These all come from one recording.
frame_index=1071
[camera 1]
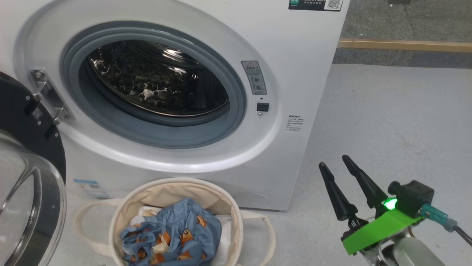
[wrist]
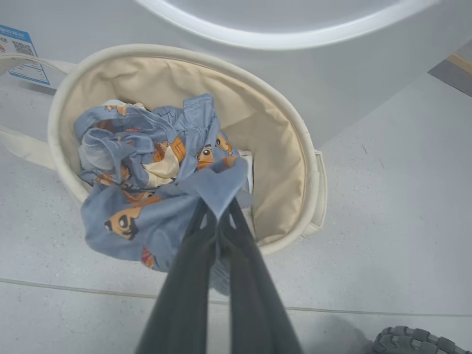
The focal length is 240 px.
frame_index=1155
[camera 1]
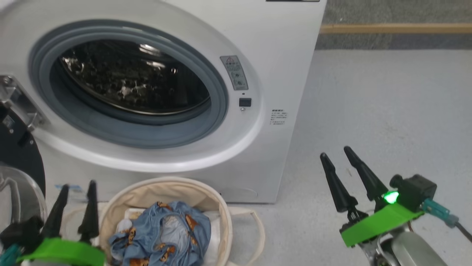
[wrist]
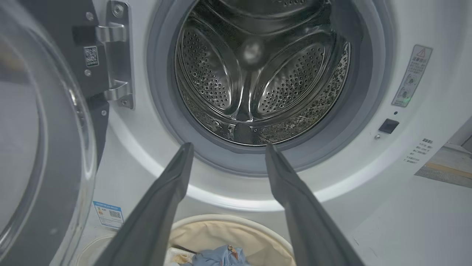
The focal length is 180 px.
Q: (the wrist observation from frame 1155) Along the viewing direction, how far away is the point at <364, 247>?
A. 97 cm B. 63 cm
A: B
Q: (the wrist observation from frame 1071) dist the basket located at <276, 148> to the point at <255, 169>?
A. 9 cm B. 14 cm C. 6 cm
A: C
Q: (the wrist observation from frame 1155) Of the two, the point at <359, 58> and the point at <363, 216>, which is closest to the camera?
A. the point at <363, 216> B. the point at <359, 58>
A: B
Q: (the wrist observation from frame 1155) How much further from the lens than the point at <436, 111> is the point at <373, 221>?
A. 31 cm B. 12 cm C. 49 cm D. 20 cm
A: C
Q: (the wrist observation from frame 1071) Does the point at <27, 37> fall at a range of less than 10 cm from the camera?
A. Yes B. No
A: B
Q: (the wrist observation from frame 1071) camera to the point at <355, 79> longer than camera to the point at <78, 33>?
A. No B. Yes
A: B
